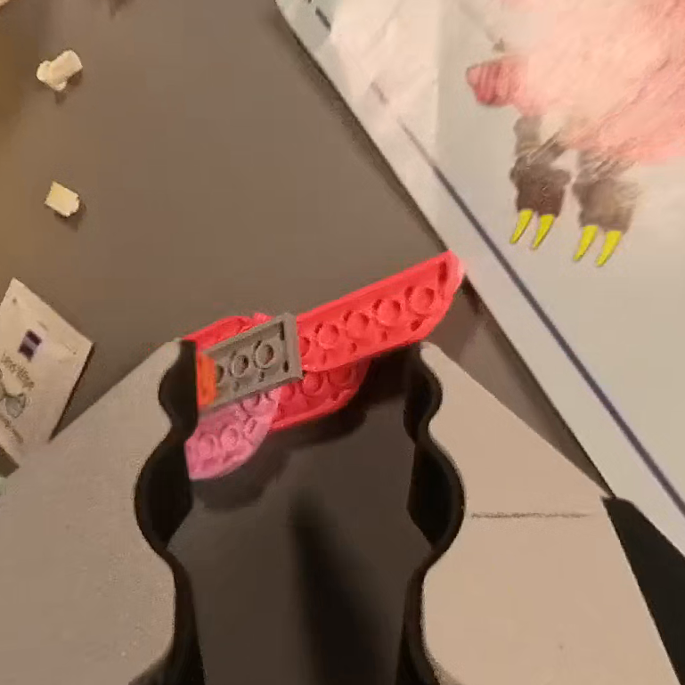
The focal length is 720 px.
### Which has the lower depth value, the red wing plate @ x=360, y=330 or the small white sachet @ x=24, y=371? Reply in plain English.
Looks like the red wing plate.

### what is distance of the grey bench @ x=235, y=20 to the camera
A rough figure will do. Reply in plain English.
Roughly 9in.

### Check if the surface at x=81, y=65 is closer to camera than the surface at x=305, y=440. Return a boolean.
false

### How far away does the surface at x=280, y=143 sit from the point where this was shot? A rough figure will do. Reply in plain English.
About 8in from the camera.

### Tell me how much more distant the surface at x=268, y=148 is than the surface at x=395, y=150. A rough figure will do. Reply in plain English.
by 1in

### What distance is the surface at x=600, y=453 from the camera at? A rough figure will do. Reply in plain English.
Looks like 5in.

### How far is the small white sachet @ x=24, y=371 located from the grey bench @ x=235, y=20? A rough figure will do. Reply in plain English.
My estimate is 5in.

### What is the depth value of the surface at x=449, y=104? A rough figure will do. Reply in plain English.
That's 7in.

